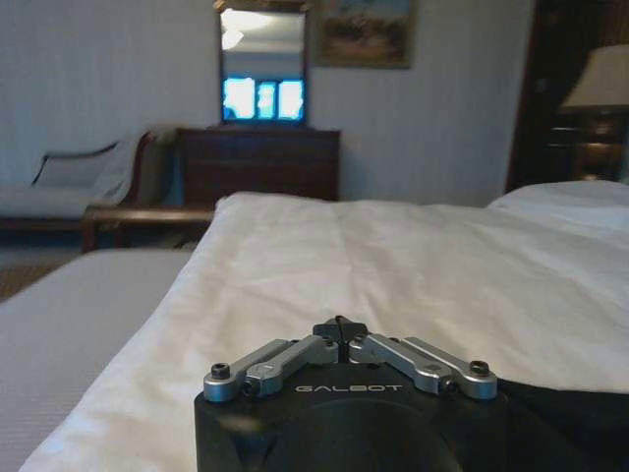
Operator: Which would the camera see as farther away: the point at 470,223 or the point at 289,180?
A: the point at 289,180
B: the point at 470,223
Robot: A
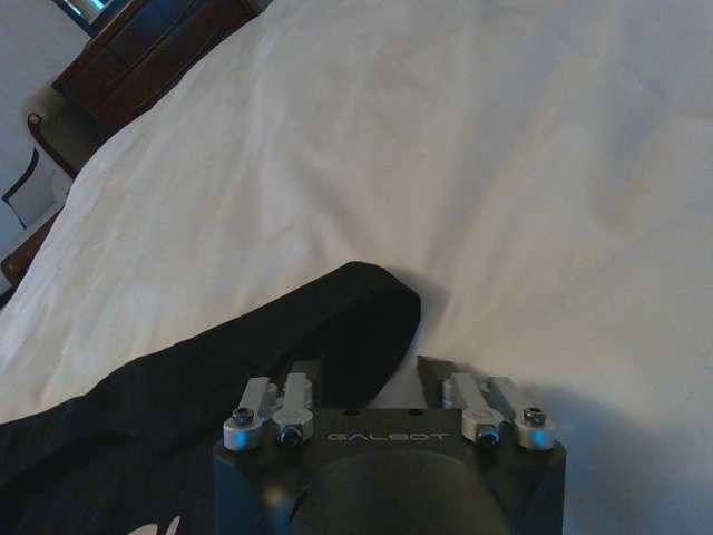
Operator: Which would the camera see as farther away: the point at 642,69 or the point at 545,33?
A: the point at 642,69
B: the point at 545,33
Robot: B
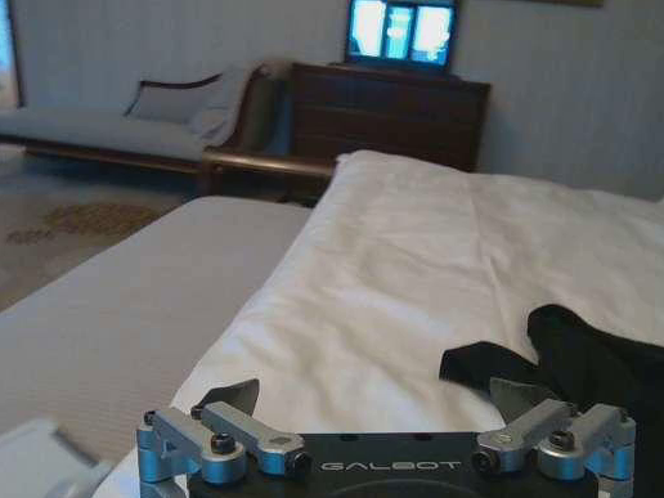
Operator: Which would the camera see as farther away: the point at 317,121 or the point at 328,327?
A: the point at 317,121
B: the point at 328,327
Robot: A
